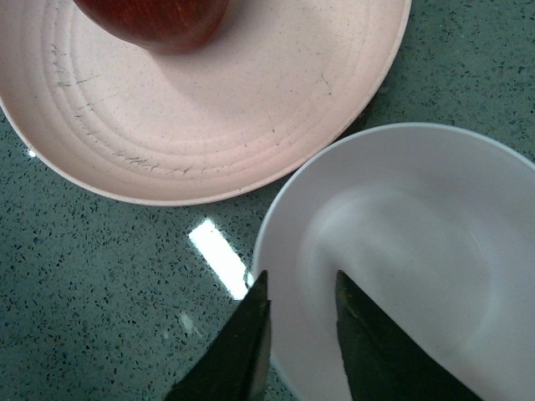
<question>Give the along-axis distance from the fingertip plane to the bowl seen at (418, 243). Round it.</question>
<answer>5 cm or so.</answer>
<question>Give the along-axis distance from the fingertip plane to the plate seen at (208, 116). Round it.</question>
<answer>11 cm or so.</answer>
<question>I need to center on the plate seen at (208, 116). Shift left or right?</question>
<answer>Left, that's it.</answer>
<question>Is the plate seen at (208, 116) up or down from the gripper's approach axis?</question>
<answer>It's up in the gripper's frame.</answer>
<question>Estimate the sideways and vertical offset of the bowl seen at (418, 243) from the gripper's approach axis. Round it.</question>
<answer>The gripper should go 6 cm to the right and 3 cm down.</answer>
